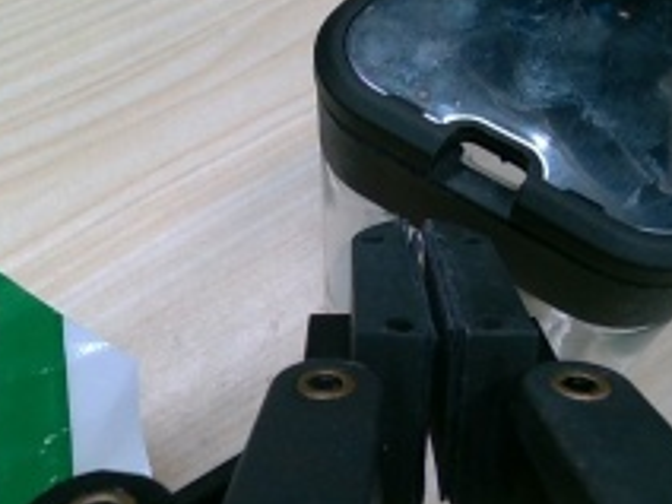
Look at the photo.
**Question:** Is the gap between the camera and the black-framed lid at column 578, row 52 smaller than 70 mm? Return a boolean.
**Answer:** false

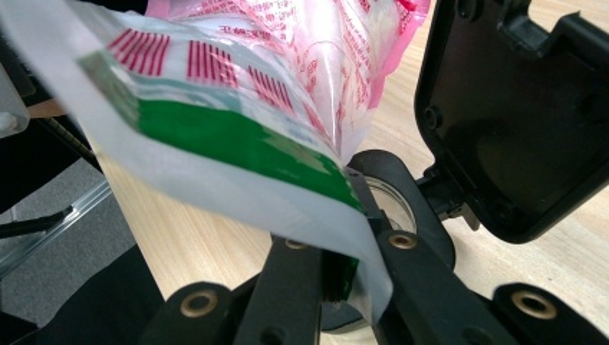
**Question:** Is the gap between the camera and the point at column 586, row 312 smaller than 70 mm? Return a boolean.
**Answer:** false

